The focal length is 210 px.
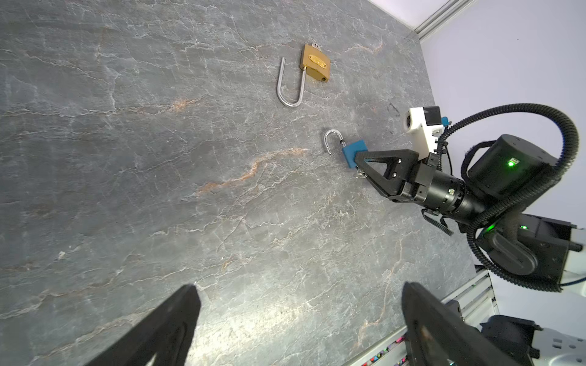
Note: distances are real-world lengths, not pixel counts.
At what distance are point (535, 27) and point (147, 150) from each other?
85.2 cm

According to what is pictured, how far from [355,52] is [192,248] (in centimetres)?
48.5

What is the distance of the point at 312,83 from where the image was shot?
1.231ft

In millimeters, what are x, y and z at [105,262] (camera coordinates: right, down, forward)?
(-176, 70, 188)

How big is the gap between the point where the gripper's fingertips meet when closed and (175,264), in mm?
178

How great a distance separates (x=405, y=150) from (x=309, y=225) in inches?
6.87

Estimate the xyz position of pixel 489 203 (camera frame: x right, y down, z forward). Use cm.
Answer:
(25.9, 3.0, 27.7)

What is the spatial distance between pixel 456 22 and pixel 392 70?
0.30 metres

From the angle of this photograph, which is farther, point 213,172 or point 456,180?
point 456,180

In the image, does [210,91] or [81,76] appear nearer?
[81,76]

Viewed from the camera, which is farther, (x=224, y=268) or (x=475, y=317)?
(x=475, y=317)

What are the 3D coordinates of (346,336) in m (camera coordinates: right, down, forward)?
(0.073, 0.215, 0.304)

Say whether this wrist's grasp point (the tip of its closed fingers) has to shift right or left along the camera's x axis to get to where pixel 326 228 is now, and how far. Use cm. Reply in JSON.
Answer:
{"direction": "right", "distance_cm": 4.8}

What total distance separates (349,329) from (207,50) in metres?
0.43

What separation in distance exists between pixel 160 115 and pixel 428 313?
28.6cm

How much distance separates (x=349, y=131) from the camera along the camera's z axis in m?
0.40

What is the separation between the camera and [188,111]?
0.832 feet

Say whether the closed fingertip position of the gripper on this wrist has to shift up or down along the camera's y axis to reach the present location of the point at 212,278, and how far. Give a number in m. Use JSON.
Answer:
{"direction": "down", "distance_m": 0.052}

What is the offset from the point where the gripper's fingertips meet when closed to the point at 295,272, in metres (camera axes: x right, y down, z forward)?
(-0.001, 0.067, 0.189)

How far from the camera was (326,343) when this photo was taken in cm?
28.5

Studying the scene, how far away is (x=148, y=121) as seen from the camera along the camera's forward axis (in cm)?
22.9

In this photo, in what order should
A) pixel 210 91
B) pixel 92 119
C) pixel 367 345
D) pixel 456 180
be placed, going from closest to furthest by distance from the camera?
pixel 92 119 < pixel 210 91 < pixel 456 180 < pixel 367 345

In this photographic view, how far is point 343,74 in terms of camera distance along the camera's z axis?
0.43 meters

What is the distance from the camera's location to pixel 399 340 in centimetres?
35.8

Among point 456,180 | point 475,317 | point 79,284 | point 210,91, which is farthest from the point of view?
point 475,317

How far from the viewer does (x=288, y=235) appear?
0.29 meters

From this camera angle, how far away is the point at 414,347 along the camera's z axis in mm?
88
